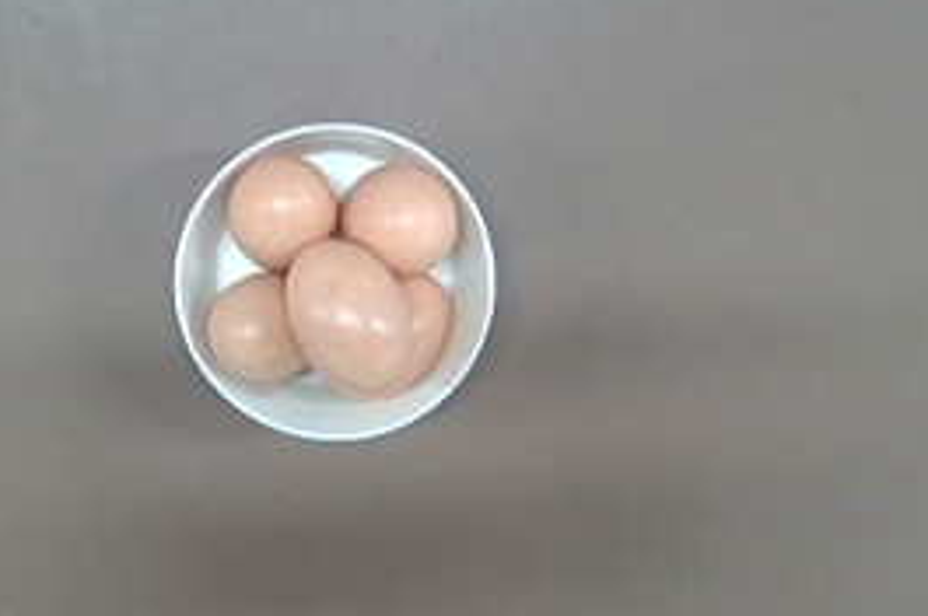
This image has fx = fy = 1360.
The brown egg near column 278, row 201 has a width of 40 millimetres.
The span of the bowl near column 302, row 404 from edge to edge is 122 millimetres.
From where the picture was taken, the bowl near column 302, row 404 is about 524 millimetres away.
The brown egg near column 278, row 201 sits 494 millimetres from the camera.
